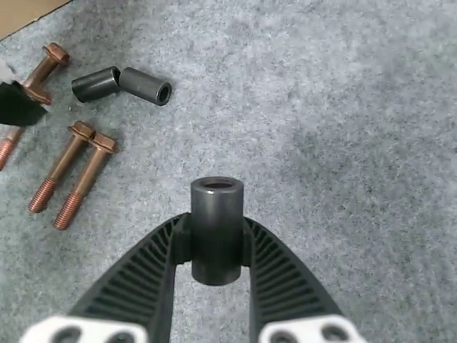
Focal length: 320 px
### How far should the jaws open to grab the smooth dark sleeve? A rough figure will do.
approx. 2cm

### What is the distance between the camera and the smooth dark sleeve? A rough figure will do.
approx. 11cm

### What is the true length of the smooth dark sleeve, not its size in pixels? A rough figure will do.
approx. 4cm

